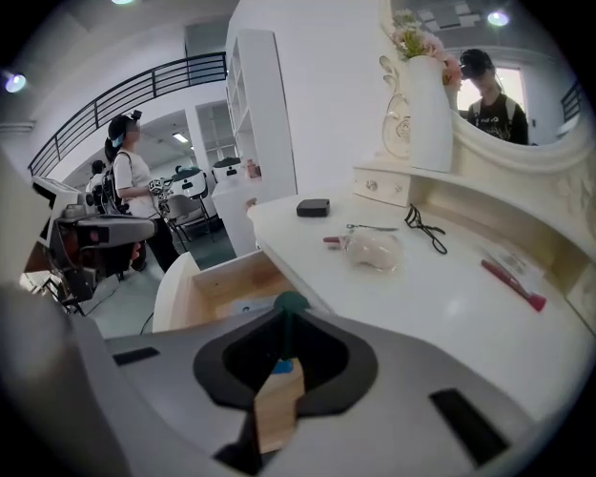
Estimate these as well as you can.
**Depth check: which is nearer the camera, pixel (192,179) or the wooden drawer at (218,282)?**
The wooden drawer at (218,282).

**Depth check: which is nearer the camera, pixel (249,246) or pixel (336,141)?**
Pixel (336,141).

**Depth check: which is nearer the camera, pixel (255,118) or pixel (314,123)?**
Pixel (314,123).

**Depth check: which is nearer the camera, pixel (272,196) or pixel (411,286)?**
Pixel (411,286).

